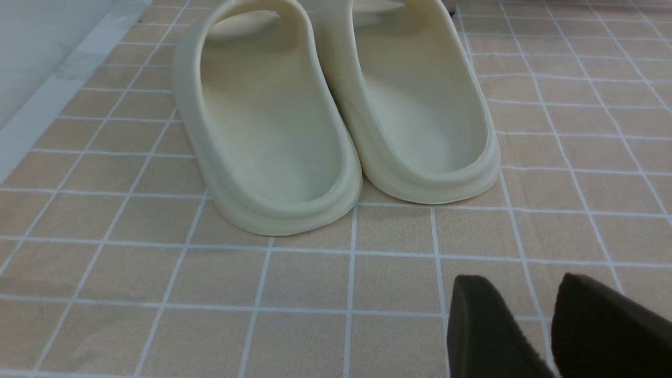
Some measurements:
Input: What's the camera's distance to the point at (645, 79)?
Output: 49.1 centimetres.
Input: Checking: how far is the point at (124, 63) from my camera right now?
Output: 51.5 centimetres.
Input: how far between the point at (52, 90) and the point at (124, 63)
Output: 7.7 centimetres.
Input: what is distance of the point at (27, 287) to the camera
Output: 30.5 centimetres.
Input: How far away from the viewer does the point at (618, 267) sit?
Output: 31.6 centimetres.
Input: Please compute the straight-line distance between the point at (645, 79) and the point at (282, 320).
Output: 45.0 centimetres.
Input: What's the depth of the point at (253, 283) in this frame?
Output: 30.6 centimetres.
